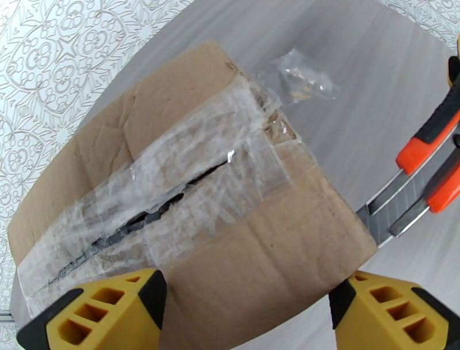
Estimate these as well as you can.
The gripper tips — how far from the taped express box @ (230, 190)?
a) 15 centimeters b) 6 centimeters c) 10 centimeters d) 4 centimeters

d) 4 centimeters

